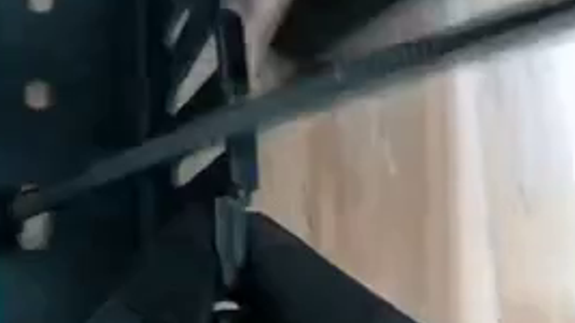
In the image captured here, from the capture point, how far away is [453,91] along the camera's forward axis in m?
0.166

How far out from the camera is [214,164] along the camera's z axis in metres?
0.108

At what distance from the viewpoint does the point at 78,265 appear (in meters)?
0.118

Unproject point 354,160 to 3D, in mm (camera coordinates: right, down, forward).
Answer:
(13, 0, 149)

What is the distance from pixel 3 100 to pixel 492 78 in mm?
111

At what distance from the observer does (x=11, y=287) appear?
11.3cm

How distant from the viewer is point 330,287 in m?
0.081

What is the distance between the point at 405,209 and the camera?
150mm

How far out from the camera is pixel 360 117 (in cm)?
15.3

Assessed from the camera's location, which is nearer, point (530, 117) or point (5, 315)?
point (5, 315)

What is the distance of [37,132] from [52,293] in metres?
0.029

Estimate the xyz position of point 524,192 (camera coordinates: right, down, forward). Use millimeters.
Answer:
(50, 7, 163)

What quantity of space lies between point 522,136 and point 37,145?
0.108 m

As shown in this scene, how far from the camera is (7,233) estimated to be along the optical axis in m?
0.115

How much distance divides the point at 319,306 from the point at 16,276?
62 millimetres

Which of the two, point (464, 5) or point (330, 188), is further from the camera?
point (464, 5)
